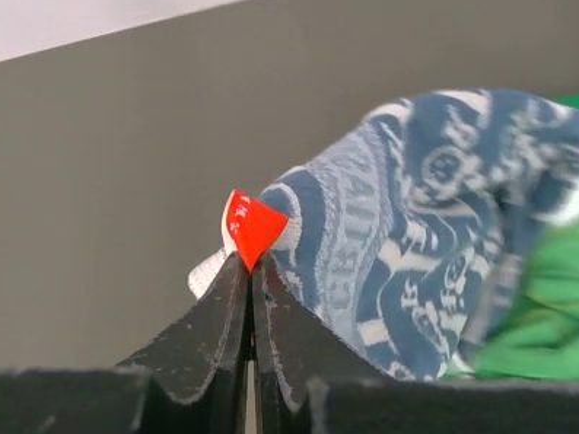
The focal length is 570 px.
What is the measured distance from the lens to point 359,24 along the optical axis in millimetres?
542

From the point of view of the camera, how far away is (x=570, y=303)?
0.432 metres

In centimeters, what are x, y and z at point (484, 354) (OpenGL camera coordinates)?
(14.3, -10.0, -42.9)

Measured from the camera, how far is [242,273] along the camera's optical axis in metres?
0.123

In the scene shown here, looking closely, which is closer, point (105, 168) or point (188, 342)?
point (188, 342)

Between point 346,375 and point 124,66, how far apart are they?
1.779ft

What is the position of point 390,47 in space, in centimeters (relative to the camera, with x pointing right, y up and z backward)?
(9.5, 16.0, -53.4)

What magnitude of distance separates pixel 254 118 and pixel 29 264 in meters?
0.251

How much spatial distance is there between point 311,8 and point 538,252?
30.6 cm

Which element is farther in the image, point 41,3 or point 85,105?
point 85,105

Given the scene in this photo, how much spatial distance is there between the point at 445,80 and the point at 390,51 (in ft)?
0.191

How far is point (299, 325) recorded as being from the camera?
0.313 feet

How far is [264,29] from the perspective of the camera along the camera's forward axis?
552mm

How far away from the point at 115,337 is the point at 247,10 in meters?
0.335

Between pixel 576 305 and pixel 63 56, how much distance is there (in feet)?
1.707

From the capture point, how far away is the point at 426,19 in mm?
536

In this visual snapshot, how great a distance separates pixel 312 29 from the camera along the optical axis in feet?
1.791

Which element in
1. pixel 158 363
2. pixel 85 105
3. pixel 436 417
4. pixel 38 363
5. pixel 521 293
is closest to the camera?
pixel 436 417

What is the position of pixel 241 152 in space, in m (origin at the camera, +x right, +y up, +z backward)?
(-0.045, 0.060, -0.527)

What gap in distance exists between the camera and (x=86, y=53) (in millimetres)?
568

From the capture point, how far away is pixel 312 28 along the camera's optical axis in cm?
54.6

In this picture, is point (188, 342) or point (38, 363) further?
point (38, 363)

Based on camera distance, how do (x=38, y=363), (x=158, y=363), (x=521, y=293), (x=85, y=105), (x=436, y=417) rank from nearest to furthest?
1. (x=436, y=417)
2. (x=158, y=363)
3. (x=521, y=293)
4. (x=38, y=363)
5. (x=85, y=105)
